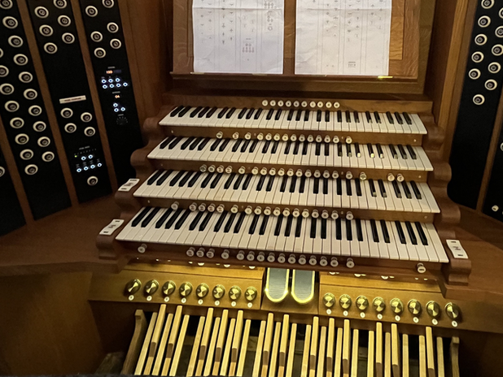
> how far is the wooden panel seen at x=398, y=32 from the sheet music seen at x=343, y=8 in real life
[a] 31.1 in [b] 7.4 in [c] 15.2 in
b
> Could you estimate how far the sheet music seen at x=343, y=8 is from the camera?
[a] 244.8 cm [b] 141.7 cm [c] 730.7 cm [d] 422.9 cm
b
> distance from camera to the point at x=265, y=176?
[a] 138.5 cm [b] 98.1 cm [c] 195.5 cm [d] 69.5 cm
a
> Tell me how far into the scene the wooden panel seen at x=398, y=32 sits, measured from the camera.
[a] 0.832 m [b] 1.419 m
b
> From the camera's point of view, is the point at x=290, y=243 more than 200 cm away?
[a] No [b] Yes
a
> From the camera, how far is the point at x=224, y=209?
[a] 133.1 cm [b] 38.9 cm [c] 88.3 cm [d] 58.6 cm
a
